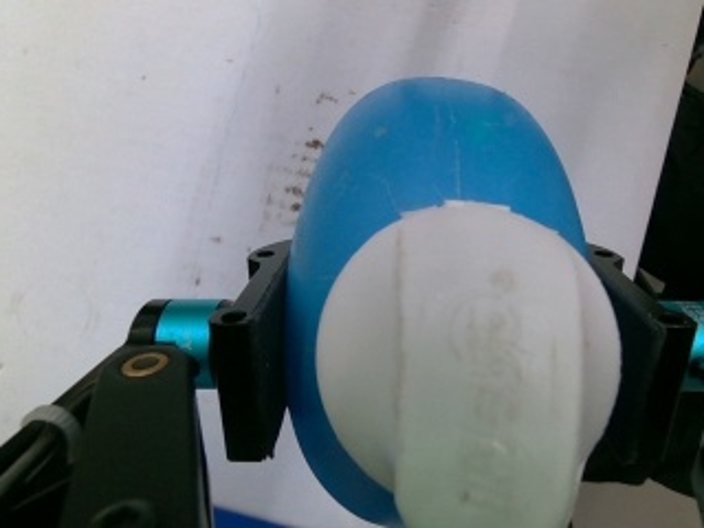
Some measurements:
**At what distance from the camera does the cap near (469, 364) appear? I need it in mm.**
55

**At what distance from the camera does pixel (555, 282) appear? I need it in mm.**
58

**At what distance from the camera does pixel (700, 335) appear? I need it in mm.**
77

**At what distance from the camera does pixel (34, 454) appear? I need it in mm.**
65

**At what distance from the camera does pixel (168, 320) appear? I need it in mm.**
85

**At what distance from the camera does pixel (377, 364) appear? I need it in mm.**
62

